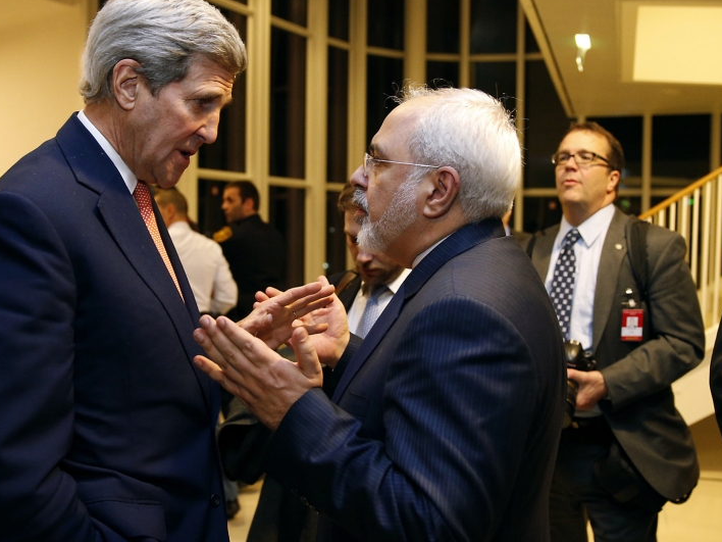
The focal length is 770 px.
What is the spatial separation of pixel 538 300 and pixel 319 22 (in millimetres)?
8467

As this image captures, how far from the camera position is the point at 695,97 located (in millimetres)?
9101

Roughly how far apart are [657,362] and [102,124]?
6.71 ft

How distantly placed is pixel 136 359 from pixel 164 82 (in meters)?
0.50

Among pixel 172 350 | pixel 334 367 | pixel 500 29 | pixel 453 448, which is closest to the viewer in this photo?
pixel 453 448

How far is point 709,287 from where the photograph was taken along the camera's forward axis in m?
7.05

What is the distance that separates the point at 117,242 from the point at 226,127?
21.7 feet

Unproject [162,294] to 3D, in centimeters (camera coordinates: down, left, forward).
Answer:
(4, 35, 136)

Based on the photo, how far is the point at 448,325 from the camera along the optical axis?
3.84 feet

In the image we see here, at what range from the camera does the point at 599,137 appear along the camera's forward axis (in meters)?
3.13

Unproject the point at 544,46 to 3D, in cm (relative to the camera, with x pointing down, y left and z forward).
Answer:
(-196, -159, 692)

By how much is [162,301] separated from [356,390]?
381 mm

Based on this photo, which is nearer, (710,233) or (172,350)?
(172,350)

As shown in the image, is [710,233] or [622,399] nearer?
[622,399]

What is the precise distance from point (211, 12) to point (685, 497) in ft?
7.40

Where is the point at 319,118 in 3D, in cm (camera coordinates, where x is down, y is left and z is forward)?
(-178, 49, 912)

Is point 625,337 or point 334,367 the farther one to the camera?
point 625,337

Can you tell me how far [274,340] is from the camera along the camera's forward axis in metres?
1.58

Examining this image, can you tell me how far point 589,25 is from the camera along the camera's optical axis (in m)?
6.15

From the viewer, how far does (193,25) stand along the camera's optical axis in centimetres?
139

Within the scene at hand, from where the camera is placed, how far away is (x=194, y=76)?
142 cm

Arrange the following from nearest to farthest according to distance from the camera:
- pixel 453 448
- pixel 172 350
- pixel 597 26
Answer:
pixel 453 448
pixel 172 350
pixel 597 26

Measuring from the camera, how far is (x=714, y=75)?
8.07 m
